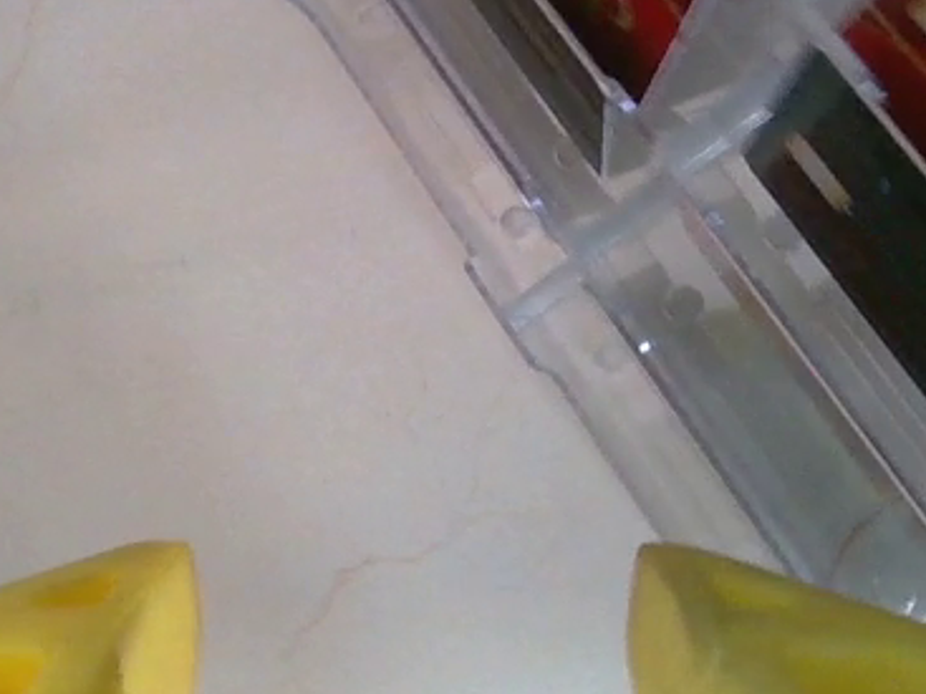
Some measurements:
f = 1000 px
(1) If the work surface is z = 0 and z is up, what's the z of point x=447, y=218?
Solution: 0.000 m
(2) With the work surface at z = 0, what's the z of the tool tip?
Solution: 0.132 m
